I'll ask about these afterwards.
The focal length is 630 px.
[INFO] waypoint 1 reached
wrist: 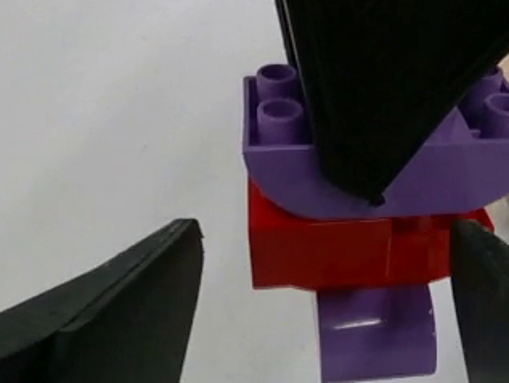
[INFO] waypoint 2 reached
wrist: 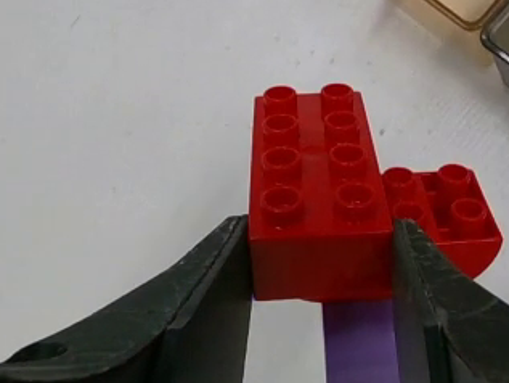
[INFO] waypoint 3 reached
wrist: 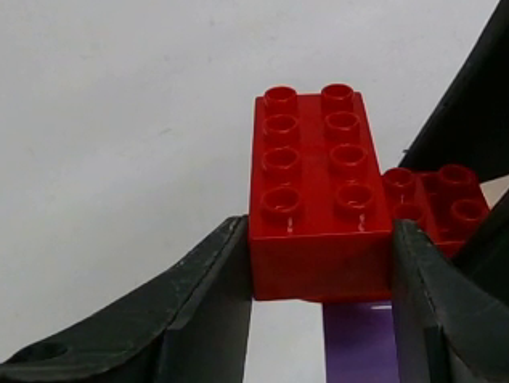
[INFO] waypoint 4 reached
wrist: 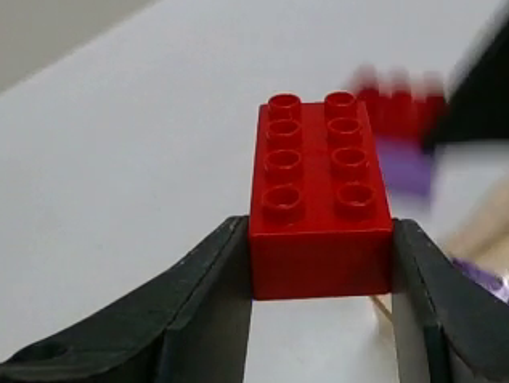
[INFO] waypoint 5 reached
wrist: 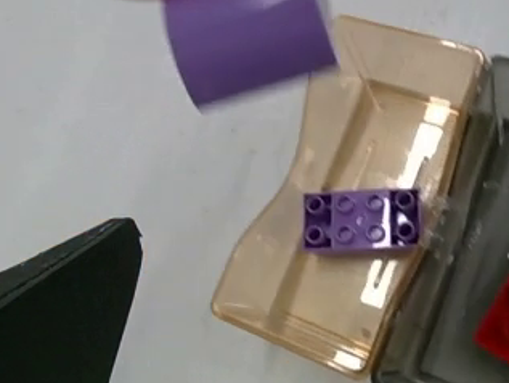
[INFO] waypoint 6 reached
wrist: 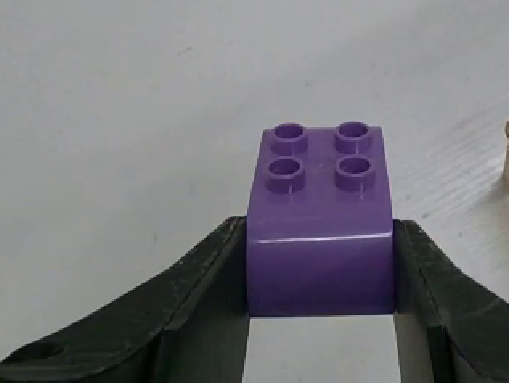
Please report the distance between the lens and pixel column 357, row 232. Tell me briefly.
129 mm.

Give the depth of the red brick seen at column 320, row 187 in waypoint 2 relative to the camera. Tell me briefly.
Looks like 149 mm.

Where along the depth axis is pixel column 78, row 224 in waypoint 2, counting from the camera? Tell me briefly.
It's about 390 mm away.

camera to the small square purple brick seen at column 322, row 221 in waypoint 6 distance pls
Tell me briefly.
Around 134 mm.

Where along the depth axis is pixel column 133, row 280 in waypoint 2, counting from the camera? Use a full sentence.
The camera is 368 mm from pixel column 133, row 280 in waypoint 2.

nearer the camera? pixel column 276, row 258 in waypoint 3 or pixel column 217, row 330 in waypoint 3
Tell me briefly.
The nearer one is pixel column 217, row 330 in waypoint 3.

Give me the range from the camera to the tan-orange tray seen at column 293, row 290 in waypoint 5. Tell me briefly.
Maybe 350 mm.

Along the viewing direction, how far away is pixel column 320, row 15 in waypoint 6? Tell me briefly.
Pixel column 320, row 15 in waypoint 6 sits about 369 mm away.

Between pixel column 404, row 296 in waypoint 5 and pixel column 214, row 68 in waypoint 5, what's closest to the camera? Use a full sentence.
Pixel column 214, row 68 in waypoint 5 is closer to the camera.

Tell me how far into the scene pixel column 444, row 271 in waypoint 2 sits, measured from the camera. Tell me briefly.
Depth: 104 mm.

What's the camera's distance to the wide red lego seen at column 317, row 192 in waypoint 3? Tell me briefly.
About 147 mm from the camera.

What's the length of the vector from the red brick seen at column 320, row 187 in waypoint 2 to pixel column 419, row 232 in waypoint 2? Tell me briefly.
The distance is about 29 mm.

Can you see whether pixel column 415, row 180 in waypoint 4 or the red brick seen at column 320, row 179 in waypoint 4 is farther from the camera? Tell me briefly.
Pixel column 415, row 180 in waypoint 4.

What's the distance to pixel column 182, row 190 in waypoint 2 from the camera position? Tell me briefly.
Estimated at 362 mm.

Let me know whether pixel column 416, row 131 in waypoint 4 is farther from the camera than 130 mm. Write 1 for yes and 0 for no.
1

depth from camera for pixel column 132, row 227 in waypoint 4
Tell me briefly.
540 mm from the camera.

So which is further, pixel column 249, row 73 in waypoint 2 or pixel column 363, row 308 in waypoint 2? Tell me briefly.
Pixel column 249, row 73 in waypoint 2 is further.

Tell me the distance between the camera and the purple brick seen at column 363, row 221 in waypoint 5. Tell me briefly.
Approximately 322 mm.

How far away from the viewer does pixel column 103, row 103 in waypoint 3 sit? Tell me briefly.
482 mm.

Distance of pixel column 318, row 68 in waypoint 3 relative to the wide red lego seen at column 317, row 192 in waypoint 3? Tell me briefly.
I get 328 mm.

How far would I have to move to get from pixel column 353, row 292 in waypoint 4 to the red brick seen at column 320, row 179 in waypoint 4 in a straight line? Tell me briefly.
approx 28 mm

